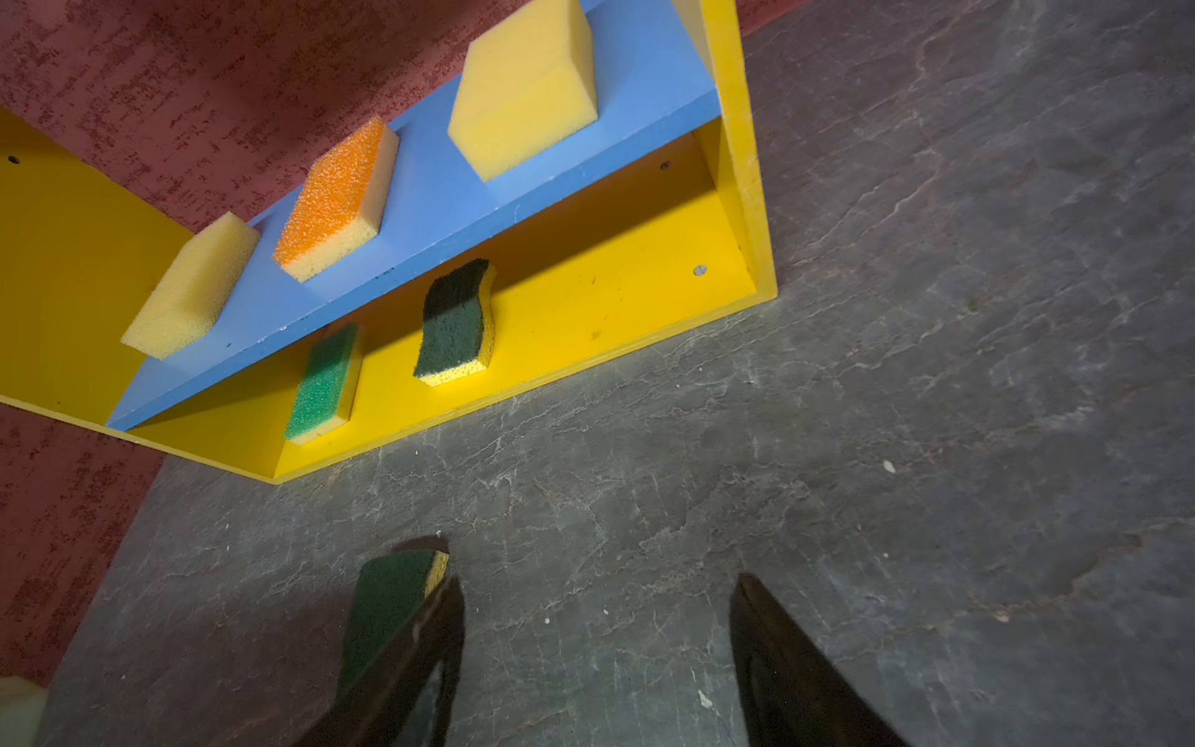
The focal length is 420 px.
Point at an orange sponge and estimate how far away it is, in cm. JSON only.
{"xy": [333, 221], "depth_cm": 25.3}
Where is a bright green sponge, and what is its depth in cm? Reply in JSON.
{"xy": [321, 411], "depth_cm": 40.7}
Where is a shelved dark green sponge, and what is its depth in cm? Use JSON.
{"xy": [458, 322], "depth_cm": 36.9}
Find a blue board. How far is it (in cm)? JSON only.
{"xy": [657, 94], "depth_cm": 19.2}
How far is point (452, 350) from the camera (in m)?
0.357
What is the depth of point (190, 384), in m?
0.298
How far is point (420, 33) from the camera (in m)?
0.446
